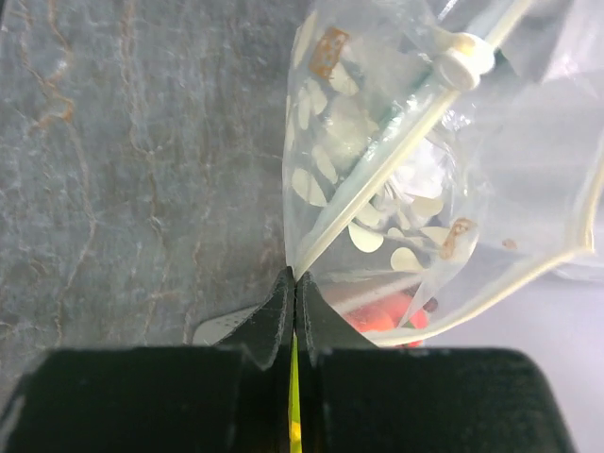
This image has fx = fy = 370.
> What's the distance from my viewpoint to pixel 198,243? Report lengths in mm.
339
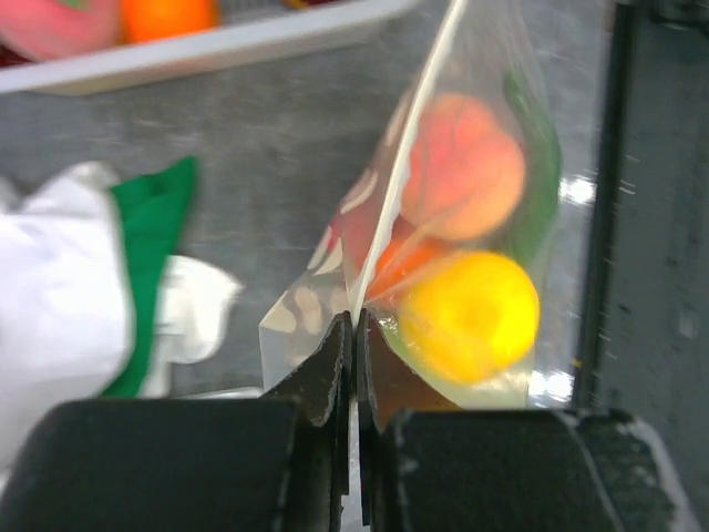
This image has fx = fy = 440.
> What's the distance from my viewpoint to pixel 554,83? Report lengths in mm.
346
